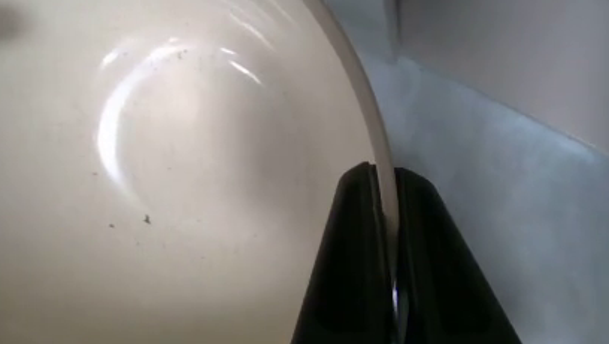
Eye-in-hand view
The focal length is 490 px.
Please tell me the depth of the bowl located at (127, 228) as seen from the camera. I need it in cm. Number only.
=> 19.3
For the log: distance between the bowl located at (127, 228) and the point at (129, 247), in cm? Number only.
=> 0.7
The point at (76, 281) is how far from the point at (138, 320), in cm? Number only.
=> 2.7
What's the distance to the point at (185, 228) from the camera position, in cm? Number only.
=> 19.0
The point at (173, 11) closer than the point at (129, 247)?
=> Yes
